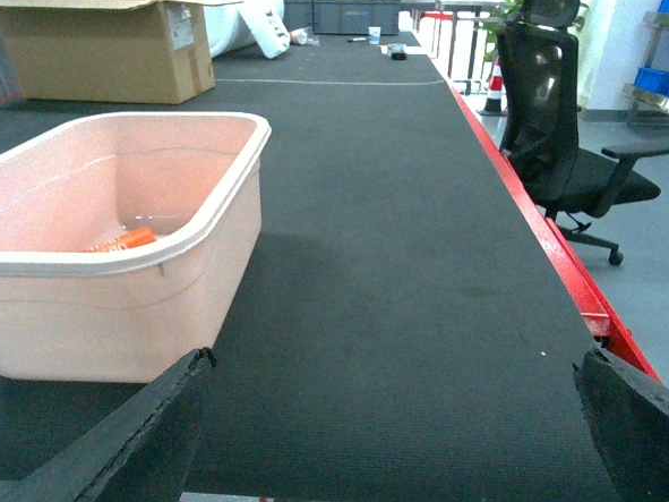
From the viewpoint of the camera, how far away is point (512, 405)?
0.361 m

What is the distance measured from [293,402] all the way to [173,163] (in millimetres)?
349

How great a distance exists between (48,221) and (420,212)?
0.463 metres

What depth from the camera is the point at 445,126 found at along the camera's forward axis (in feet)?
3.452

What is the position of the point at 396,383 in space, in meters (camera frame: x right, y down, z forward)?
(0.053, 0.113, 0.383)

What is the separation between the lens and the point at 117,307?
30.9 cm

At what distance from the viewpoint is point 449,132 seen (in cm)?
101.7

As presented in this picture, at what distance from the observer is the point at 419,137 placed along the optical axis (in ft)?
3.209

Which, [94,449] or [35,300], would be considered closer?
[94,449]

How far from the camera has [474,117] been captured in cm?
112.4

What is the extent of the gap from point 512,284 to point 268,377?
0.287 meters

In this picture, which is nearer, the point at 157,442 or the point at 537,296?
the point at 157,442

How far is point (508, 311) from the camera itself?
1.508 feet

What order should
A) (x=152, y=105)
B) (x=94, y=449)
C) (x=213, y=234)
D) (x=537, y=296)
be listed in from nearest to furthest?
(x=94, y=449), (x=213, y=234), (x=537, y=296), (x=152, y=105)

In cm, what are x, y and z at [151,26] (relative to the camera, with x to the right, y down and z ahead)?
(-45.0, -55.2, 113.8)

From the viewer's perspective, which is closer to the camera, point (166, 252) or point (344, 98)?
point (166, 252)

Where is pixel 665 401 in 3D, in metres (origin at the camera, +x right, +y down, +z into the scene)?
(0.057, 0.026, 0.075)

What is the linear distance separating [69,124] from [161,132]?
9.5 cm

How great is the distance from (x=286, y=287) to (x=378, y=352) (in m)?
0.139

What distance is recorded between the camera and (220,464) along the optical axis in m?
0.341

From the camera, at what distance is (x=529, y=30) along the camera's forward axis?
1468 mm

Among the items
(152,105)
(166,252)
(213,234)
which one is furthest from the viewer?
(152,105)

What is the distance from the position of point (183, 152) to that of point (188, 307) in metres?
0.286
